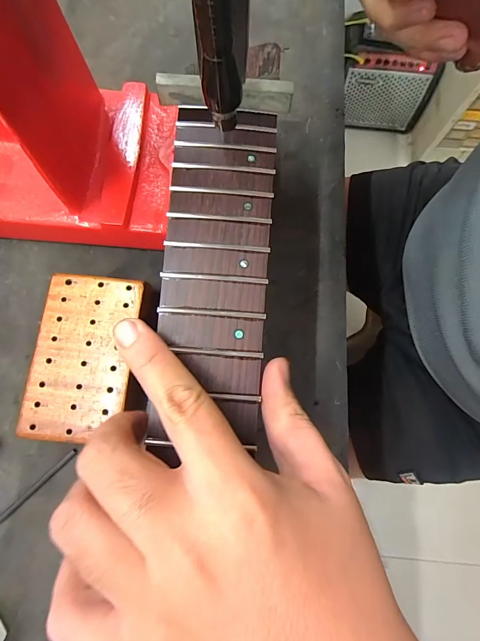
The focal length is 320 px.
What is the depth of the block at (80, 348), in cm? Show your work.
Endpoints: (93, 276), (66, 442)
Actual size ≈ 12.9 cm
Apparent size = sqrt((93 - 66)^2 + (442 - 276)^2) = 168 px
Depth = focal length * actual size / apparent size = 320 * 12.9 / 168 = 24.6 cm
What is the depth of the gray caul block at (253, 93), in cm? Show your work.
Endpoints: (156, 90), (292, 97)
Actual size ≈ 8.3 cm
Apparent size = sqrt((292 - 156)^2 + (97 - 90)^2) = 136 px
Depth = focal length * actual size / apparent size = 320 * 8.3 / 136 = 19.5 cm
